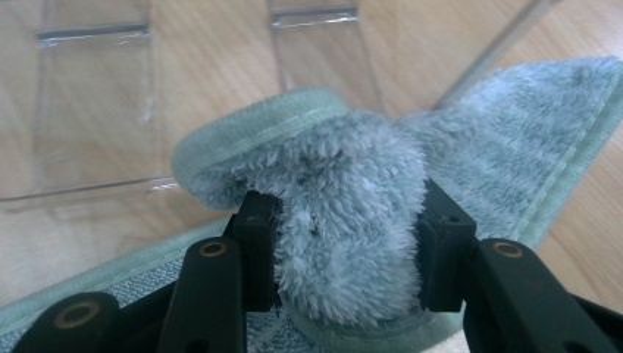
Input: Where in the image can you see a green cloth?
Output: (353, 199)
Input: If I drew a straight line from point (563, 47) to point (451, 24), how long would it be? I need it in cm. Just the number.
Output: 5.9
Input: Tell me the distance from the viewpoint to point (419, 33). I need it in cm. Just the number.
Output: 15.8
